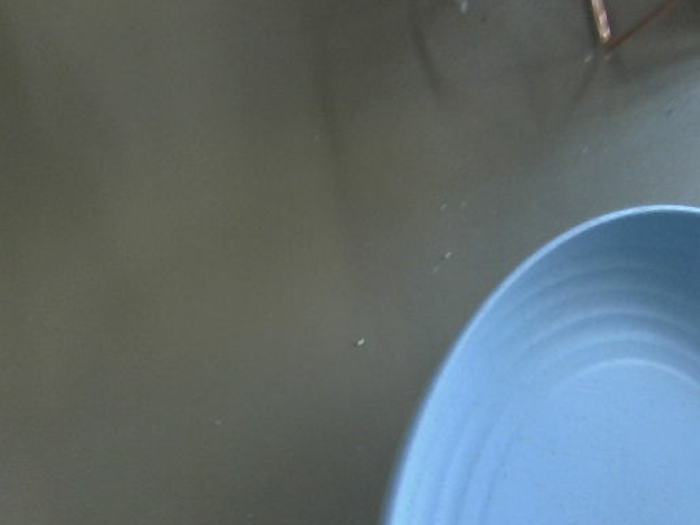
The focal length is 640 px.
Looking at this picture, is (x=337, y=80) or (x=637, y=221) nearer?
(x=637, y=221)

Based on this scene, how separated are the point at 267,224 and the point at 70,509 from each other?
0.119 metres

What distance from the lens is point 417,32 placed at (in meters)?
0.261

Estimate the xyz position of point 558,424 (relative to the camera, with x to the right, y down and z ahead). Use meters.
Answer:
(0.068, 0.053, 0.209)

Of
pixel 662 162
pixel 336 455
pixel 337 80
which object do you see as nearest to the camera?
pixel 336 455

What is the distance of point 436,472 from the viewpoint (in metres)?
0.189

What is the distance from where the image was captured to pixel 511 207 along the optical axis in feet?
0.847

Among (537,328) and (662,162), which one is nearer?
(537,328)

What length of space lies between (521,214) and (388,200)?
55 millimetres

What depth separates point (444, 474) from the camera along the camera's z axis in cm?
19.0

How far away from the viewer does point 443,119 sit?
10.15 inches

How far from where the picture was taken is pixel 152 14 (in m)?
0.239

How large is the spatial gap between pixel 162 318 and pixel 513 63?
175 millimetres

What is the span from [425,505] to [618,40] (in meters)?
0.214

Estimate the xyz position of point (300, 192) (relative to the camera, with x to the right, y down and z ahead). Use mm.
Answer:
(-19, -26, 241)

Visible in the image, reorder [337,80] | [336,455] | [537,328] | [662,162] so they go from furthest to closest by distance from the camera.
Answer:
[662,162] → [337,80] → [336,455] → [537,328]

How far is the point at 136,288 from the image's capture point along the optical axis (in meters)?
0.223

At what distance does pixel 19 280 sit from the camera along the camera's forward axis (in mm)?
215

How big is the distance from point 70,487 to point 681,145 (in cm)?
27.7

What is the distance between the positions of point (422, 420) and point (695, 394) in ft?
0.357

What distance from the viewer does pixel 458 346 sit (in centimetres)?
19.3

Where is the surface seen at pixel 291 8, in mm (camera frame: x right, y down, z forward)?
(-23, -100, 251)

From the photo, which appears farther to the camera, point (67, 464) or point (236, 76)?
point (236, 76)
